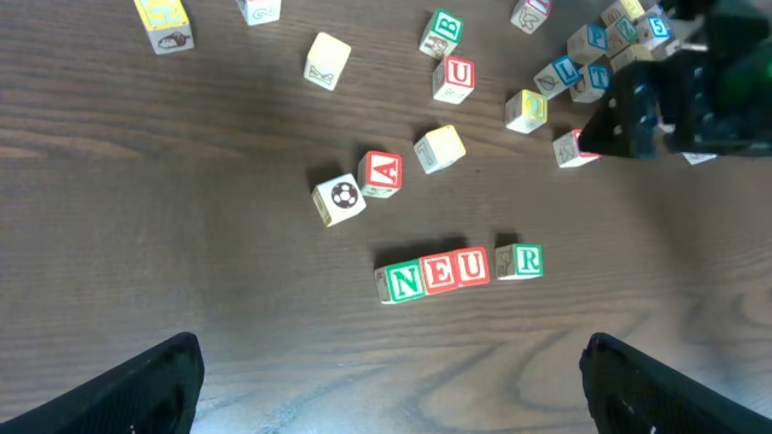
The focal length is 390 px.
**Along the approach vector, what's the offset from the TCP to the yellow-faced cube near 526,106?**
Approximately 32.3 centimeters.

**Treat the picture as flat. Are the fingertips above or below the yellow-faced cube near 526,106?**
The fingertips appear below the yellow-faced cube near 526,106 in the picture.

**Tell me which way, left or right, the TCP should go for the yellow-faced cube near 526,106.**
From what I can see, right.

